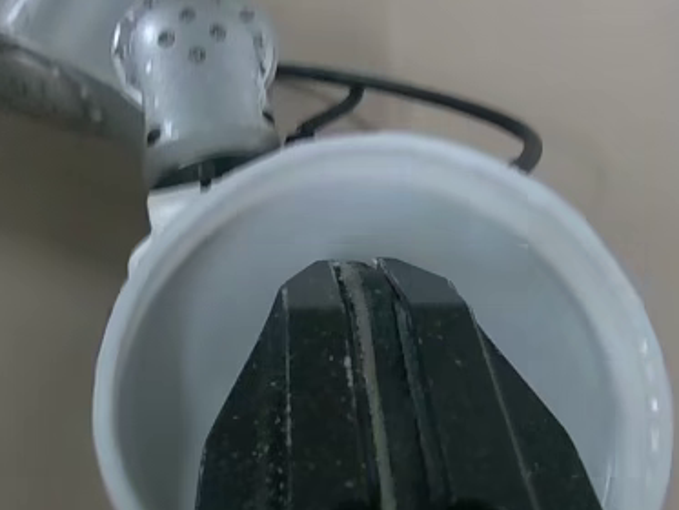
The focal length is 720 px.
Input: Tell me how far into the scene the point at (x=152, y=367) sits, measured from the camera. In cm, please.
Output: 9.2 centimetres
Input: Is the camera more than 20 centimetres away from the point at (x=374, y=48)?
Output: Yes
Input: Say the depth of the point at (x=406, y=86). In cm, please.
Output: 30.1 centimetres
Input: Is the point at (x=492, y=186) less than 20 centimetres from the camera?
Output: Yes
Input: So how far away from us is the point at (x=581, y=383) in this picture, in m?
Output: 0.094 metres
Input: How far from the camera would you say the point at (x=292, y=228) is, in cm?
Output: 10.0 centimetres
